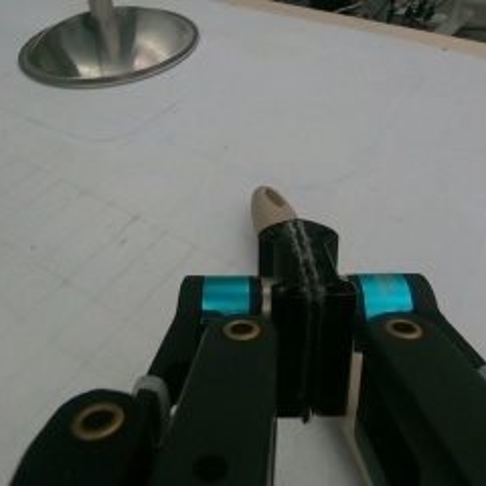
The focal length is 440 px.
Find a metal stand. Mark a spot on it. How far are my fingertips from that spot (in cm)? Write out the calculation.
Where the fingertips would meet: at (283, 276), depth ≈ 11.2 cm
Metal stand: at (116, 45), depth ≈ 34.8 cm
Ahead = object depth − fingertip depth = 34.8 − 11.2 = 23.6 cm
Right of the fingertips ≈ -11.4 cm
Down from the fingertips ≈ -16.6 cm
Total distance = √(ahead² + right² + down²) = √(23.6² + (-11.4)² + (-16.6)²) = 31.0 cm
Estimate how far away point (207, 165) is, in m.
0.25
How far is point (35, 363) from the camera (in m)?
0.17
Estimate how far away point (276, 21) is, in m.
0.39
